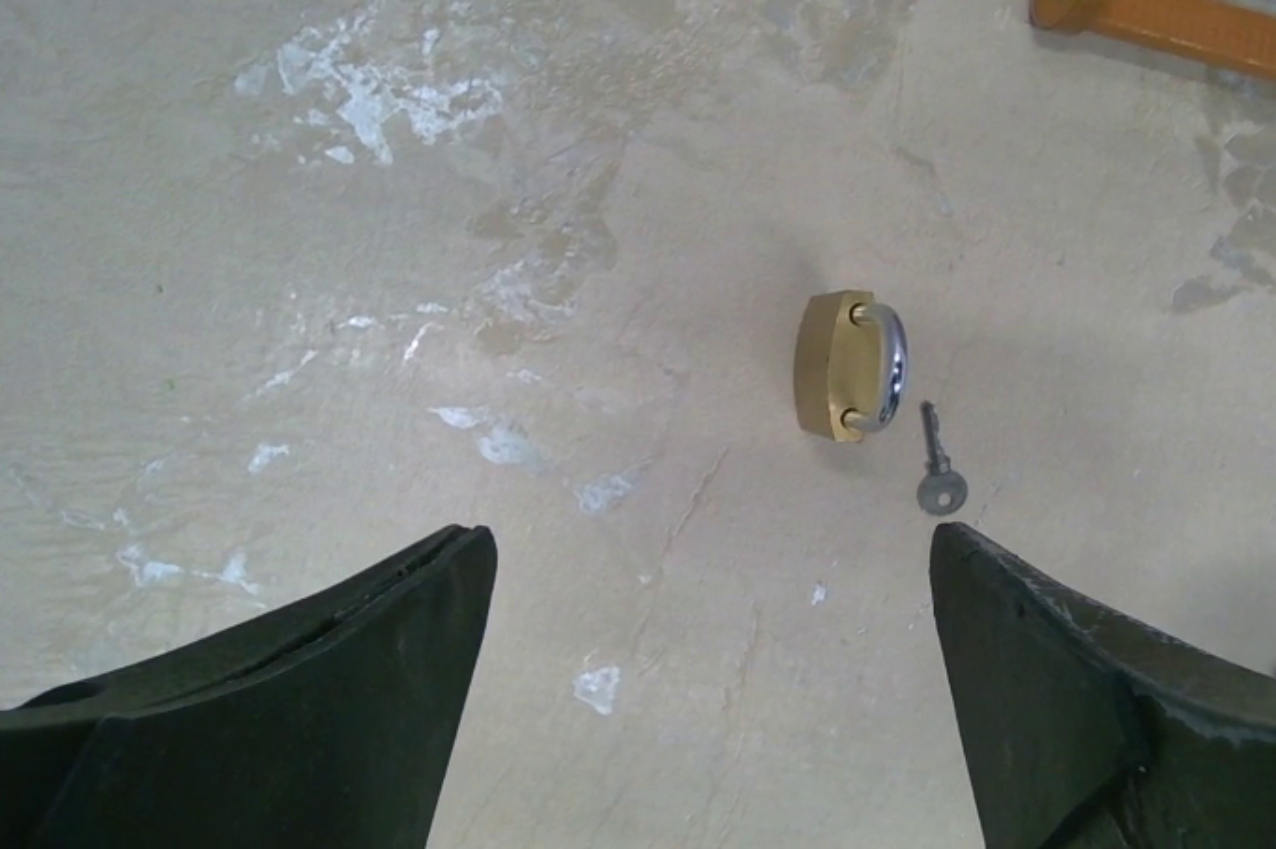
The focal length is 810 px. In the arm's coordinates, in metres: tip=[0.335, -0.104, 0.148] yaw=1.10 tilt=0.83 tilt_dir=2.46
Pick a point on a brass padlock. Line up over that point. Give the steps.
Brass padlock: pixel (852, 352)
Where the gripper would land: (639, 470)
Gap right in the image ≈ 0.063 m
Gap up in the image ≈ 0.040 m
Image right, in the arm's axes = (cos(yaw), sin(yaw)) = (cos(1.10), sin(1.10)) = (0.454, 0.891)
Image up, in the arm's axes = (-sin(yaw), cos(yaw)) = (-0.891, 0.454)
Move = gap right · image right + gap up · image up = 0.063 · (0.454, 0.891) + 0.040 · (-0.891, 0.454) = (-0.007, 0.074) m
New position = tip + move = (0.335, -0.104) + (-0.007, 0.074) = (0.328, -0.030) m
Length of the move = √((-0.007)² + 0.074²) = 0.074 m
Lined up before moving (within 0.02 m)? 0.074 ≥ 0.02, so no
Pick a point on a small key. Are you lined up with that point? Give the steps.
Small key: pixel (940, 492)
Where the gripper would land: (639, 470)
Gap right in the image ≈ 0.114 m
Gap up in the image ≈ -0.010 m
Image right, in the arm's axes = (cos(yaw), sin(yaw)) = (cos(1.10), sin(1.10)) = (0.454, 0.891)
Image up, in the arm's axes = (-sin(yaw), cos(yaw)) = (-0.891, 0.454)
Move = gap right · image right + gap up · image up = 0.114 · (0.454, 0.891) + (-0.010) · (-0.891, 0.454) = (0.061, 0.097) m
New position = tip + move = (0.335, -0.104) + (0.061, 0.097) = (0.396, -0.007) m
Length of the move = √(0.061² + 0.097²) = 0.115 m
Lined up (within 0.02 m)? 0.115 ≥ 0.02, so no
